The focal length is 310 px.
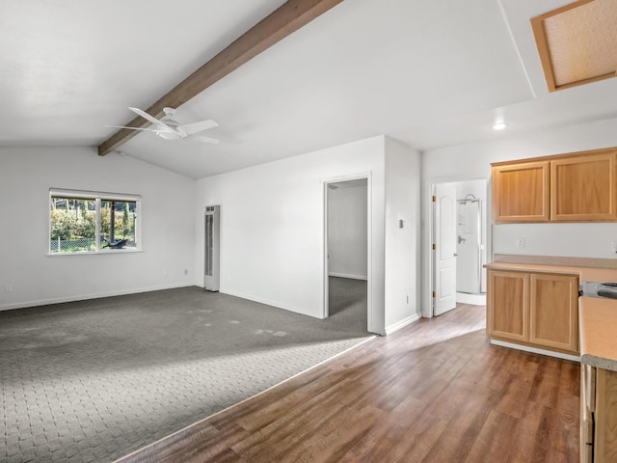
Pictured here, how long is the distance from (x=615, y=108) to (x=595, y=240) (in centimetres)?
137

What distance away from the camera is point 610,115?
326 centimetres

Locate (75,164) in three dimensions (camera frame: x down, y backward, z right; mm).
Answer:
(-1293, -5969, -4494)

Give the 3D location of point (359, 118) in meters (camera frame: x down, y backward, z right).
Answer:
(-1.34, -3.65, 0.60)

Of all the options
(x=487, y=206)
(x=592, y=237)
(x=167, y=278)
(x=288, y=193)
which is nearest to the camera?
(x=592, y=237)

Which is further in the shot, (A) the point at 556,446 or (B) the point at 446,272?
(B) the point at 446,272

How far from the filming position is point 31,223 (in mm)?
5543

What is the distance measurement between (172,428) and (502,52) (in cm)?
366

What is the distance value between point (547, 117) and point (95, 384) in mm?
5200

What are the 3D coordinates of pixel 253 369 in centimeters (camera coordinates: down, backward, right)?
(136, -304, -55)

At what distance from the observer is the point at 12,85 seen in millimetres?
3025

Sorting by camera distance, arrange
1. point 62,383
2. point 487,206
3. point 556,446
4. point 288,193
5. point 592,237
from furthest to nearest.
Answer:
point 288,193
point 487,206
point 592,237
point 62,383
point 556,446

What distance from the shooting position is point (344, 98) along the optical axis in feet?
10.9

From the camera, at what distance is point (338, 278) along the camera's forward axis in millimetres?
8633

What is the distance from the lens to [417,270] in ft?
15.5

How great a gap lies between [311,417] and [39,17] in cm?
341

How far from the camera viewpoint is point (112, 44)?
8.45ft

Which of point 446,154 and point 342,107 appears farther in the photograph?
point 446,154

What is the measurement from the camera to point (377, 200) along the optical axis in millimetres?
4035

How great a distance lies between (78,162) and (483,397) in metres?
7.34

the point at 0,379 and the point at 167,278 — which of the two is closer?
the point at 0,379

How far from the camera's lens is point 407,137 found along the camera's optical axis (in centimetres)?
406

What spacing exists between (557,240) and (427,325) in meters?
1.89
